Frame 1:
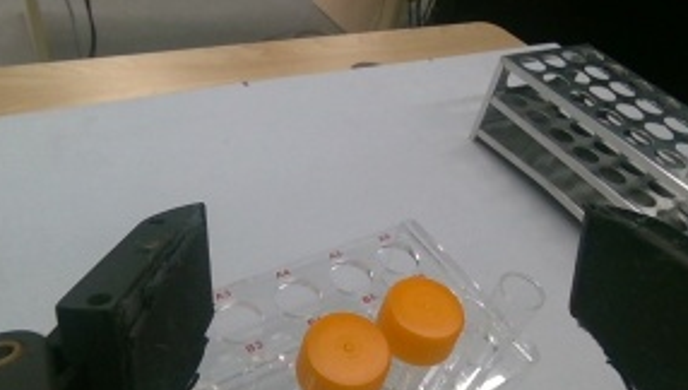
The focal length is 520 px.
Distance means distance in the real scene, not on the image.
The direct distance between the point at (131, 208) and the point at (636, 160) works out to 0.303 m.
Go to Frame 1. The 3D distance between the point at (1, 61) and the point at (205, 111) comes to 1.604 m.
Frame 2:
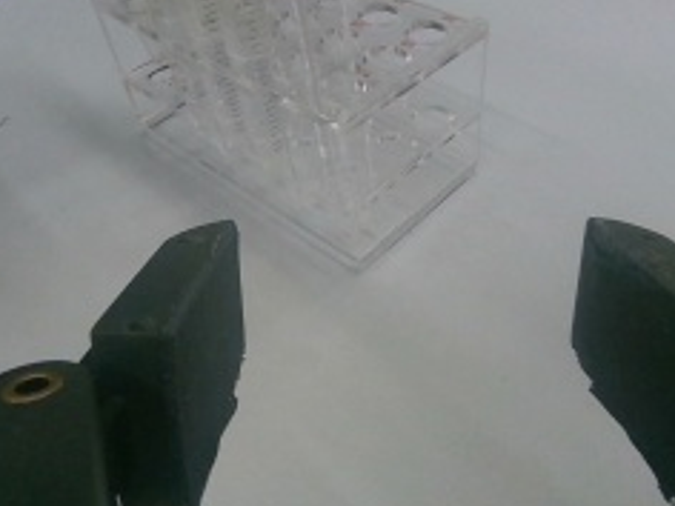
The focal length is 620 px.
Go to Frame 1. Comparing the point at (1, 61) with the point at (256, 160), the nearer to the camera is the point at (256, 160).
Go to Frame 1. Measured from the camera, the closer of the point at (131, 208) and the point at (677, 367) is the point at (677, 367).
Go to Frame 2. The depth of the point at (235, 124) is 0.268 m.
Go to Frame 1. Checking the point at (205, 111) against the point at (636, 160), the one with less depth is the point at (636, 160).
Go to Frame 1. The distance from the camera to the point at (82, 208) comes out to 0.296 m.
